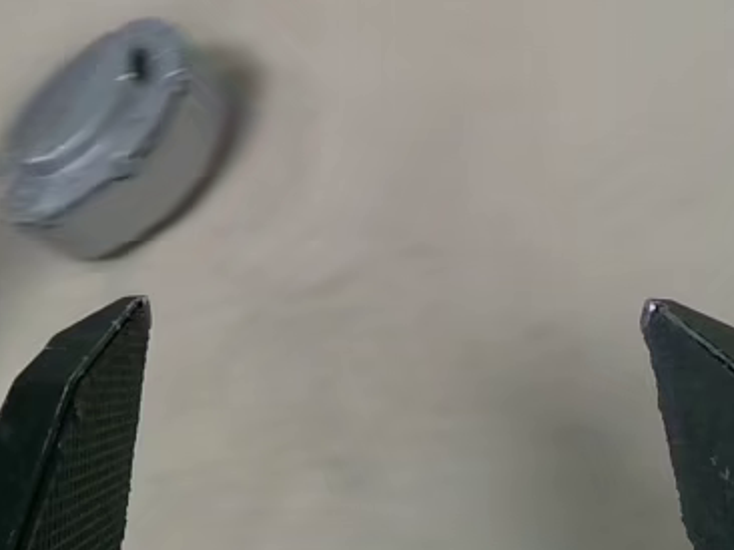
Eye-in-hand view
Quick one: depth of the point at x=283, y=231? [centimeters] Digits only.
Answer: 23.2
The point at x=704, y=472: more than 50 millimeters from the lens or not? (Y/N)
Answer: Y.
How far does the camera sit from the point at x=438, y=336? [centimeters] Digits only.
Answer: 18.3
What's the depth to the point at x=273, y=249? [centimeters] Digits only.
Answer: 23.1
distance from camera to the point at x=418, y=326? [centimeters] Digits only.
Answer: 18.8
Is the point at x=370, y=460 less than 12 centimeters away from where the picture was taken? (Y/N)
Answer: N.
